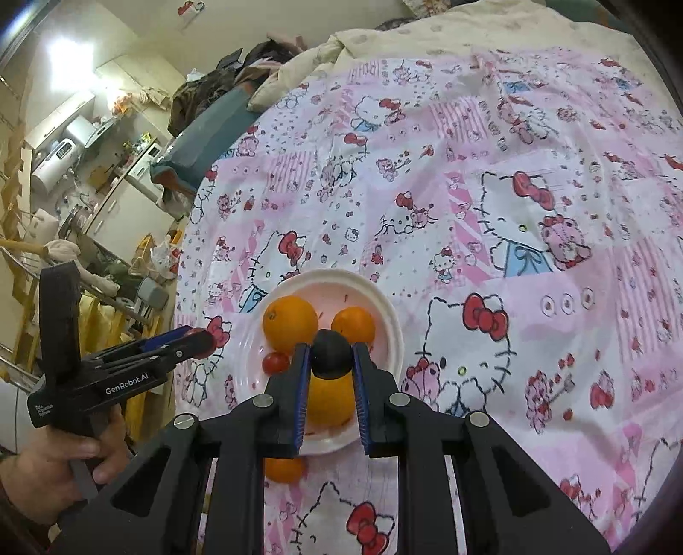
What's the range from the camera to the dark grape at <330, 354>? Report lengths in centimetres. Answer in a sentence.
The dark grape at <330, 354> lies at roughly 11.1 centimetres from the camera.
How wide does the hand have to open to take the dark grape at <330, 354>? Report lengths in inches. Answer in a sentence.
The estimated width of the dark grape at <330, 354> is 0.8 inches.
